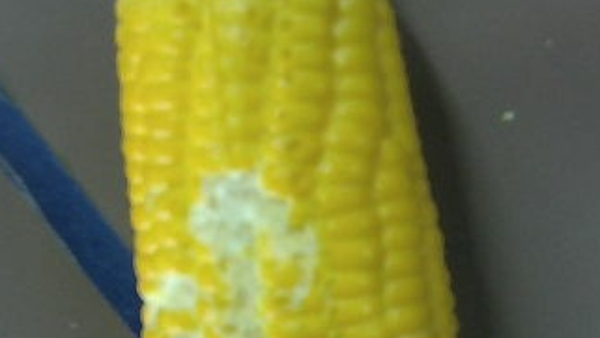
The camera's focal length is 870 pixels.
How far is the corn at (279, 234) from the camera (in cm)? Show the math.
True size ≈ 4.3 cm
Edges: (134, 251), (433, 218)
Size in the image = √((433 − 134)² + (251 − 218)²) = 301 px
Distance = focal length × true size / size in the image = 870 × 4.3 / 301 = 12.4 cm
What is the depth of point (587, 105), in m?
0.162
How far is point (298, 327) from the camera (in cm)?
11.5
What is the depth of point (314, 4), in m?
0.113
